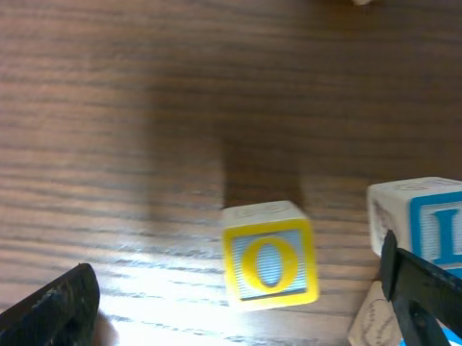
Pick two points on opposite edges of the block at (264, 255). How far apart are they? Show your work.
Real size ≈ 2.9 cm
Edges: (224, 260), (314, 250)
Apparent size = √((314 - 224)² + (260 - 250)²) = 91 px
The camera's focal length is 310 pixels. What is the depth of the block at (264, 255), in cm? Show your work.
Distance from the camera = focal length × real size / apparent size = 310 × 2.9 / 91 = 9.9 cm
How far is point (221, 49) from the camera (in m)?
0.125
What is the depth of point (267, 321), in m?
0.135
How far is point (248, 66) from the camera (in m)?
0.126
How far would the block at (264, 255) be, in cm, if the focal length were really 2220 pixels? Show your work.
Distance from the camera = focal length × real size / apparent size = 2220 × 2.9 / 91 = 70.7 cm
